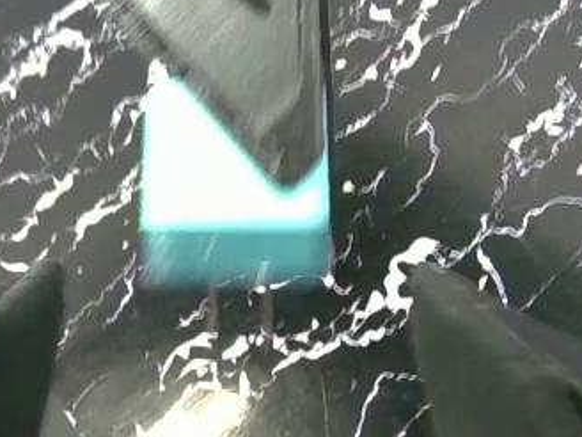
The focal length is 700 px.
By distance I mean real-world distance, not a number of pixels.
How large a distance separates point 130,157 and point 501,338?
1.169ft

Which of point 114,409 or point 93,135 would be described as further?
point 93,135

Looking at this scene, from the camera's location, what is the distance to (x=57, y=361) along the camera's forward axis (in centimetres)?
37.2

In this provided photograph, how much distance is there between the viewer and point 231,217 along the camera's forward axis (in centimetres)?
15.2

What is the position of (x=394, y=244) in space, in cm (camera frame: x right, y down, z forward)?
(5.5, 1.3, 38.0)

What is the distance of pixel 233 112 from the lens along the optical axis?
5.68 inches

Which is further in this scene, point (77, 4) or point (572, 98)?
point (77, 4)

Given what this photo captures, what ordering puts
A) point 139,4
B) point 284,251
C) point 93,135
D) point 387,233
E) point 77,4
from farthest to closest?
point 77,4
point 93,135
point 387,233
point 284,251
point 139,4

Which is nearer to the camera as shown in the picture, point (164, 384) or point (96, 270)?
point (164, 384)

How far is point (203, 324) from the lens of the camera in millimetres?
372

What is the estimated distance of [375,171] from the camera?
15.85 inches

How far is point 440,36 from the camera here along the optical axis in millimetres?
443

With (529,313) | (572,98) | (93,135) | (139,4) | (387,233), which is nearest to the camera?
(139,4)

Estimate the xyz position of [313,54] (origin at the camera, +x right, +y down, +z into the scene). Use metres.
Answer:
(0.004, -0.034, 0.145)

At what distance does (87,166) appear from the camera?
0.430 metres

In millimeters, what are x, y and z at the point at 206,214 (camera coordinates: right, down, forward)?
(-19, -1, 151)

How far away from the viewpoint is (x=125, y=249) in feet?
1.309

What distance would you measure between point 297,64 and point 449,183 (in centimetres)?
26.3

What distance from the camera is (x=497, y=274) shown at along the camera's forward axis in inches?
14.37

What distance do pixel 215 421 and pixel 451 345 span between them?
245 millimetres

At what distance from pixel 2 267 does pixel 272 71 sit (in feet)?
1.035

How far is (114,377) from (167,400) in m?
0.033

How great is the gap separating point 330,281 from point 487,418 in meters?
0.267
